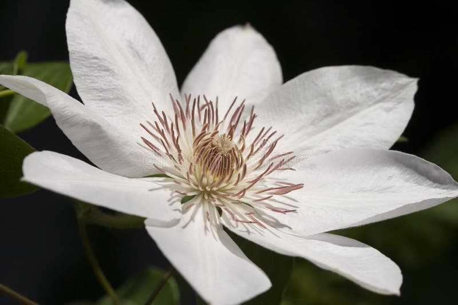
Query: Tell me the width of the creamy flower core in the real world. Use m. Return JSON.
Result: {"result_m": 0.052}
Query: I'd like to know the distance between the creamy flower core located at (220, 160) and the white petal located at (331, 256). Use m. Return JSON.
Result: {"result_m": 0.049}
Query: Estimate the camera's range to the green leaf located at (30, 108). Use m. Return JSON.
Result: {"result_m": 0.268}
